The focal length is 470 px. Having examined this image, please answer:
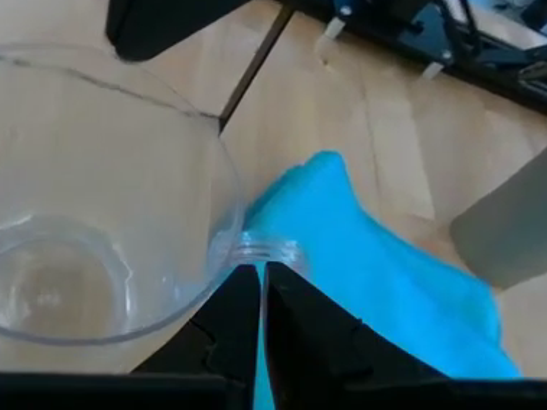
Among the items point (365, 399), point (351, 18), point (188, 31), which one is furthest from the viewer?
point (351, 18)

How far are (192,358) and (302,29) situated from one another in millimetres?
390

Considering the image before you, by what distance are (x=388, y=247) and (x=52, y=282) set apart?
0.197 metres

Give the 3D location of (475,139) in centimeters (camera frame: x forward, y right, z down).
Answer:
(43.4, 17.6, -5.8)

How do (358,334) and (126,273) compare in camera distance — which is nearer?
(358,334)

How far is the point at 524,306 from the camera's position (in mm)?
342

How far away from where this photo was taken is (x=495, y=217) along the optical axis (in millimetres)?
320

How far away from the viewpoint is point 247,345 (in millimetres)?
66

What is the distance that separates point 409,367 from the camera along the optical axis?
0.207 feet

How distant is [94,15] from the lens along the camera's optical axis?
30.4cm

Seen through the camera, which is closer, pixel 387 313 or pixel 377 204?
pixel 387 313

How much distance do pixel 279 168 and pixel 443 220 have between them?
13.1cm

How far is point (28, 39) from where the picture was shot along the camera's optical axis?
0.265 metres

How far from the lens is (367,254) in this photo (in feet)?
0.908

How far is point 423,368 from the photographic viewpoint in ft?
0.210

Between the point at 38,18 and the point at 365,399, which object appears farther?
the point at 38,18

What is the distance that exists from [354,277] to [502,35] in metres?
0.443

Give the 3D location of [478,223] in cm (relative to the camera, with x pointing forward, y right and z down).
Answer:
(33.1, 13.5, 1.2)

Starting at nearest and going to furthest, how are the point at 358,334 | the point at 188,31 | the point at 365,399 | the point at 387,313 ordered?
the point at 365,399
the point at 358,334
the point at 188,31
the point at 387,313

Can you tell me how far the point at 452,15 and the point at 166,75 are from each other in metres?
0.322

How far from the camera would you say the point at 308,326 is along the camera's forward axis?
0.240 ft

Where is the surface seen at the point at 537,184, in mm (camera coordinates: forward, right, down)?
(294, 154, -12)

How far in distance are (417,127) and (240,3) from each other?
0.311m
